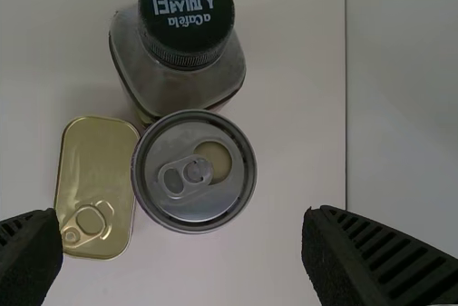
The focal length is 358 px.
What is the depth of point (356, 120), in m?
0.32
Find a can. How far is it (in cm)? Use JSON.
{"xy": [155, 188], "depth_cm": 15.6}
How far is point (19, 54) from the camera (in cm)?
28.7
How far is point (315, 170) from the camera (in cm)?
32.5
